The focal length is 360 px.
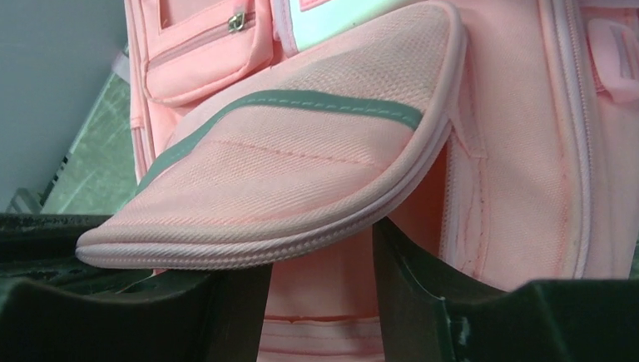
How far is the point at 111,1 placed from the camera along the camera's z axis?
0.501 metres

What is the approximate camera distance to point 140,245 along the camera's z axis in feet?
0.298

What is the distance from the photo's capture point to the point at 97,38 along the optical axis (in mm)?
512

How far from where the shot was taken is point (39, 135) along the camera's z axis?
519 mm

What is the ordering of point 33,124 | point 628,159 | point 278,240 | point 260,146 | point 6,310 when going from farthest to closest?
point 33,124, point 628,159, point 260,146, point 278,240, point 6,310

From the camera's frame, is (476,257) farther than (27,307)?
Yes

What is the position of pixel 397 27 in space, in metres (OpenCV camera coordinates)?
(0.029, -0.056, 0.130)

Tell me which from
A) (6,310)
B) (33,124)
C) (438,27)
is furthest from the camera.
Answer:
(33,124)

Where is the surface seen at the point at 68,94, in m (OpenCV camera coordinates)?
(-0.353, -0.122, 0.519)

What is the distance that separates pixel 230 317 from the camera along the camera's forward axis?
90mm

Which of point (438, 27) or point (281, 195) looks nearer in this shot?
point (281, 195)

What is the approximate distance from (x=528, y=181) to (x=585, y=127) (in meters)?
0.030

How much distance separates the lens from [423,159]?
0.096m

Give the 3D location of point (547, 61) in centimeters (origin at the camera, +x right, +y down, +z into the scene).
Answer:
(8.9, -4.6, 13.4)

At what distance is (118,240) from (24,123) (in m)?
0.539

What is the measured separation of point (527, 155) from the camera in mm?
123

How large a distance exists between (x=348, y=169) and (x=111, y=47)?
567 millimetres

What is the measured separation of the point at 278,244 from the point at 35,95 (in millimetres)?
566

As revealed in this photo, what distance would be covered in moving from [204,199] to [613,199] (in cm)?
15.2

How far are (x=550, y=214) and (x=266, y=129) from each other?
0.097 m

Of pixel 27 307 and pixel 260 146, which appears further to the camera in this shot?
pixel 260 146

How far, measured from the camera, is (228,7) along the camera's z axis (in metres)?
0.246

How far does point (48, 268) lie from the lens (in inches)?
3.95
